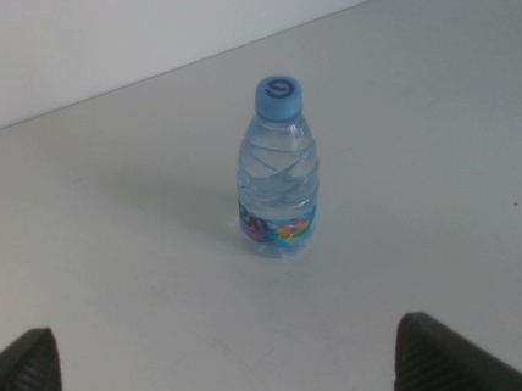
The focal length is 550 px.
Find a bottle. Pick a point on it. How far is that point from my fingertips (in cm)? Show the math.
Where the fingertips would meet: pixel (234, 362), depth ≈ 11.9 cm
Bottle: pixel (277, 160), depth ≈ 38.5 cm
Ahead = object depth - fingertip depth = 38.5 - 11.9 = 26.6 cm
Right of the fingertips ≈ 3.9 cm
Down from the fingertips ≈ -7.2 cm
Straight-line distance = √(ahead² + right² + down²) = √(26.6² + 3.9² + (-7.2)²) = 27.8 cm
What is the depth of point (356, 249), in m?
0.46
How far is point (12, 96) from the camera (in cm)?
58.0
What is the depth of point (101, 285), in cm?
46.3
